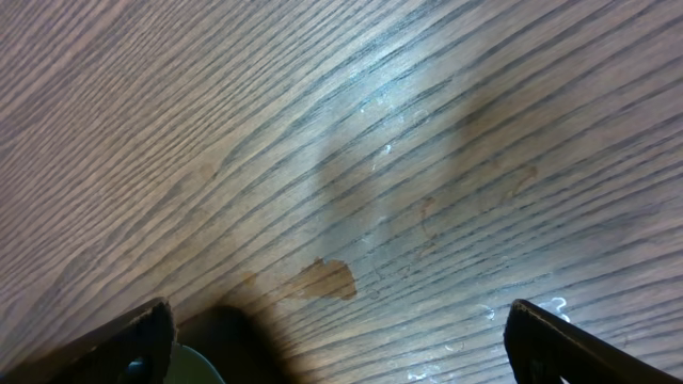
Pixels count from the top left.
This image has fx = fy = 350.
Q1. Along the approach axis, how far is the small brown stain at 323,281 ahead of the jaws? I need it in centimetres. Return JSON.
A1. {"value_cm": 7.9}

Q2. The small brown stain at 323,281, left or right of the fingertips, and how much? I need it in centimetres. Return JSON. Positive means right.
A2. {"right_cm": -0.8}

